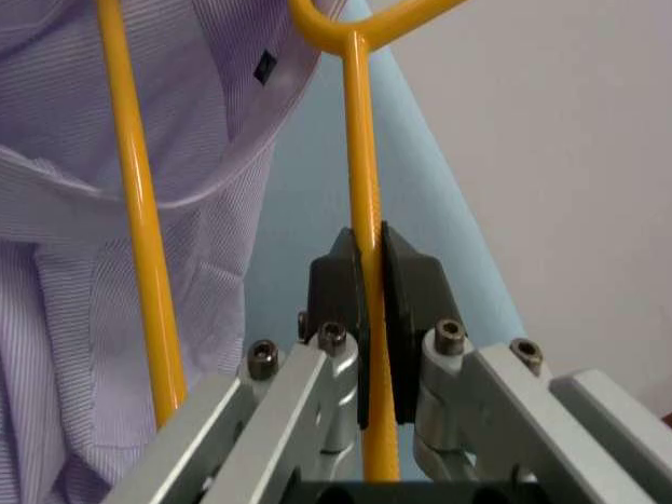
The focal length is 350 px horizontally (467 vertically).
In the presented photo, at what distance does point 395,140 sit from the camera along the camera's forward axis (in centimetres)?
49.4

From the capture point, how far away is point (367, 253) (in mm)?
133

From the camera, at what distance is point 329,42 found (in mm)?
152

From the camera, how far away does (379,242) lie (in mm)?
135

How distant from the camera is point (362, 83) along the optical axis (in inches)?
5.83
